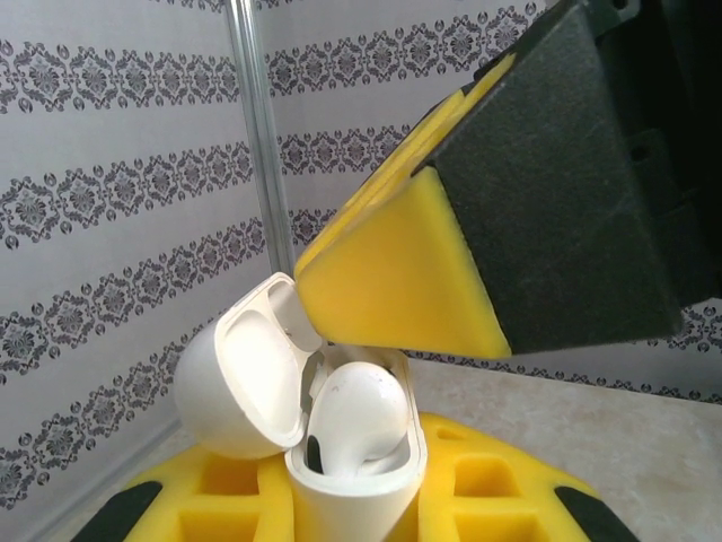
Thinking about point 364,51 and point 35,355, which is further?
point 364,51

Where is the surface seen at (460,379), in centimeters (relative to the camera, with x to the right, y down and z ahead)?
(16.3, 16.0, 67.4)

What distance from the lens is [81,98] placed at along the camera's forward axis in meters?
0.523

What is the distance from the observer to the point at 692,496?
0.443 metres

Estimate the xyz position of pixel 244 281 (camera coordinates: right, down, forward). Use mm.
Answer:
(-196, 13, 798)

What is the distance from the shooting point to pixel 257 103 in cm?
76.3

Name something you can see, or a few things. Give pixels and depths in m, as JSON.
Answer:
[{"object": "lid", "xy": [243, 378], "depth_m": 0.061}, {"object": "open charging case", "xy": [355, 503], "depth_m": 0.057}]

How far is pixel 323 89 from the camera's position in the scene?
28.38 inches

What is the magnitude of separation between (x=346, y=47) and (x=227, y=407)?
72.3cm

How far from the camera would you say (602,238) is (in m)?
0.071

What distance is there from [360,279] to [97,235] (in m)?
0.574

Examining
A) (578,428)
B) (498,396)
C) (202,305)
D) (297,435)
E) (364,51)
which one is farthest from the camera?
(202,305)

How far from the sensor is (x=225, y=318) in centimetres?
6.6

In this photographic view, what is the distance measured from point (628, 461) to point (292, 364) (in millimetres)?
559

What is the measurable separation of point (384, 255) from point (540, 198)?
2.6cm

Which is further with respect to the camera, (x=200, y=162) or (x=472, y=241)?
(x=200, y=162)

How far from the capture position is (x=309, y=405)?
7.3cm

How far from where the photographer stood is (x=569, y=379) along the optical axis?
709 millimetres
